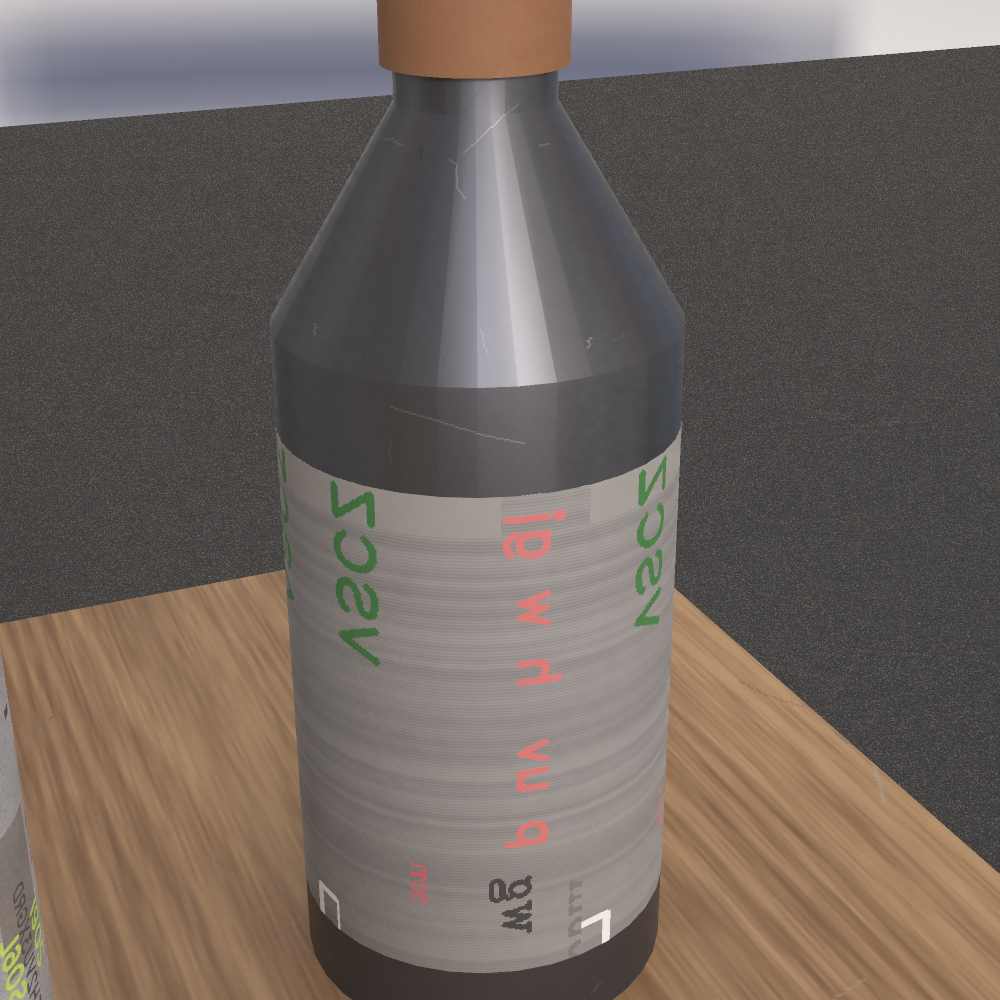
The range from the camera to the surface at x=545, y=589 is 25.2 centimetres.
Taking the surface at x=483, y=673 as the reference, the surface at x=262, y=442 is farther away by 205.6 centimetres.
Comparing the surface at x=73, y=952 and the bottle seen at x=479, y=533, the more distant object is the surface at x=73, y=952.
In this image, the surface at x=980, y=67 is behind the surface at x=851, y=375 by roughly 258.6 centimetres.
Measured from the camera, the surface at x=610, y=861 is 28.2 centimetres away.
